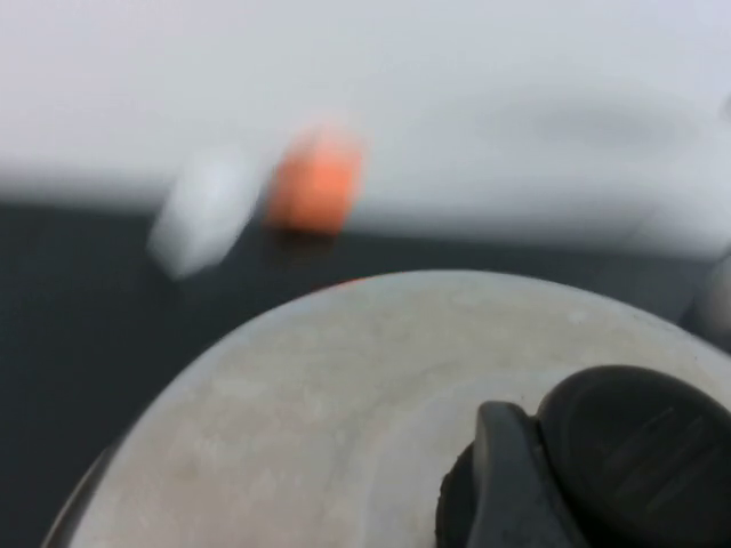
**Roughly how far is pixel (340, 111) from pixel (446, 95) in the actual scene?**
Straight line: 7.6 cm.

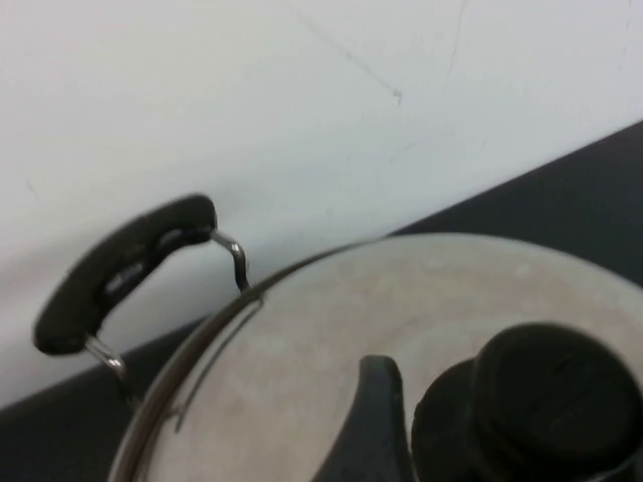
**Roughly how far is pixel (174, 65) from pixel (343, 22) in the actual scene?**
Straight line: 9.4 cm.

